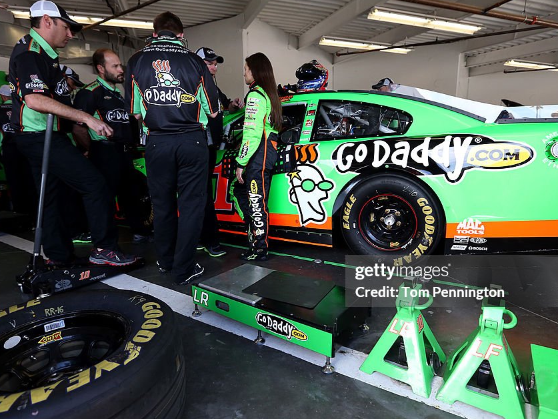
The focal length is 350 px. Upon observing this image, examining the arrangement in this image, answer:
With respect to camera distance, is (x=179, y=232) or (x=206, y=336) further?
(x=179, y=232)

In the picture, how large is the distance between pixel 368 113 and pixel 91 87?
98.9 inches

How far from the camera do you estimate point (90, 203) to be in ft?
8.97

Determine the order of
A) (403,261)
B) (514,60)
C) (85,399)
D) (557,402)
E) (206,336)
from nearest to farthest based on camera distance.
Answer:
(85,399) → (557,402) → (206,336) → (403,261) → (514,60)

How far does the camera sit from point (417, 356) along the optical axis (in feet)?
4.90

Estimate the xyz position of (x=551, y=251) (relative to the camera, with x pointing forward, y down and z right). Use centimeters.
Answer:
(247, 30, 190)

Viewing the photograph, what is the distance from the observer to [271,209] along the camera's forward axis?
3.25 meters

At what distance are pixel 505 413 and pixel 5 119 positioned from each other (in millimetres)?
6382

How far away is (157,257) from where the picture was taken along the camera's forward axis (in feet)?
11.1

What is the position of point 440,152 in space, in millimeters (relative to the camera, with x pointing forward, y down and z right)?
(2573, -417, 1179)

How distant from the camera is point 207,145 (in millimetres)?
2940

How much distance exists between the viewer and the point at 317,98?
10.1ft

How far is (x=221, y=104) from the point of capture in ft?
13.9

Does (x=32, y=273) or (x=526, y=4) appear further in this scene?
(x=526, y=4)

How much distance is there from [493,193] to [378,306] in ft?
3.75

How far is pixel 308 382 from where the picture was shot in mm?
1575

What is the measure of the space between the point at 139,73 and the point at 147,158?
60 centimetres

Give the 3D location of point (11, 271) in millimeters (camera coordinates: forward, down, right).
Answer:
(3083, 540, -2343)

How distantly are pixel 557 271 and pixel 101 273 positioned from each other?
12.2ft

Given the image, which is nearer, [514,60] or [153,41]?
[153,41]

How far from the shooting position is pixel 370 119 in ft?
9.51

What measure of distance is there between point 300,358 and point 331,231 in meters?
1.44

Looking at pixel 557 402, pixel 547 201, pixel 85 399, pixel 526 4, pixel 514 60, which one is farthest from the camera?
pixel 514 60
